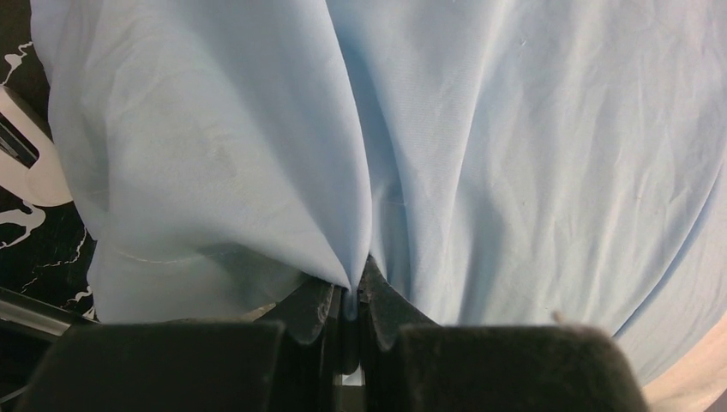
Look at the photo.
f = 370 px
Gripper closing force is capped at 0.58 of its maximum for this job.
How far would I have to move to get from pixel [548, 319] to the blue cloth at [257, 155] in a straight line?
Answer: 7.4 in.
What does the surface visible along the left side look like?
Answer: It is a dark, nearly black surface with white marble-like veins.
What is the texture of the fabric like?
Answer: It is smooth and thin-looking, with soft folds and light wrinkles running through it.
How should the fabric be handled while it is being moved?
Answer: Gently, without snagging or tugging it.
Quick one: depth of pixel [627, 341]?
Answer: 9.3 in.
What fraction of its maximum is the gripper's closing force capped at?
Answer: 0.58 of maximum
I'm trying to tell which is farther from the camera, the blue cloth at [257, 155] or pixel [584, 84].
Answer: Pixel [584, 84].
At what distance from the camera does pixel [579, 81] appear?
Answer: 8.3 in.
